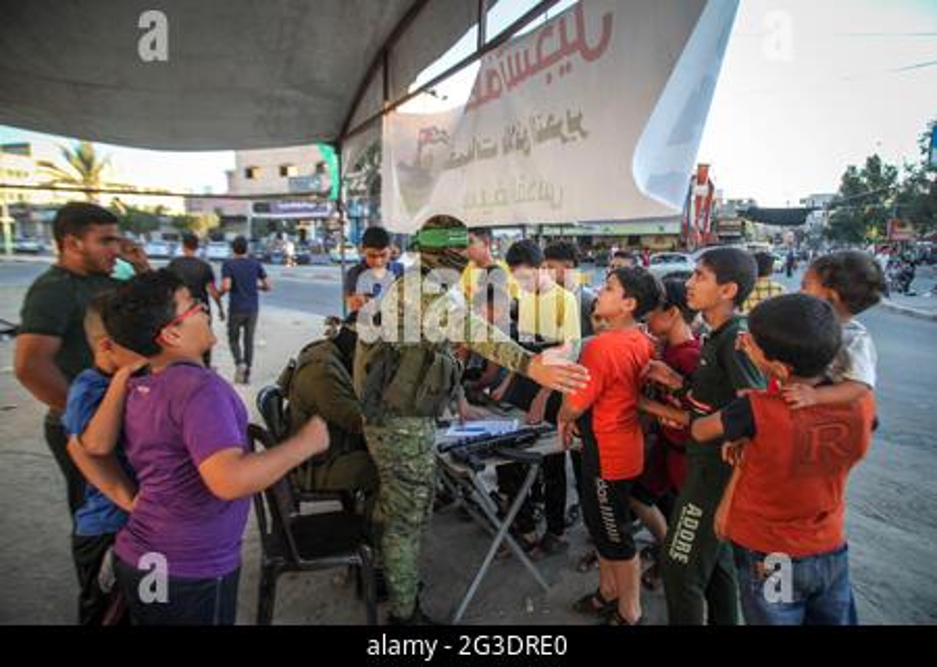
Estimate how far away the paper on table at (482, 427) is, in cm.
257.6
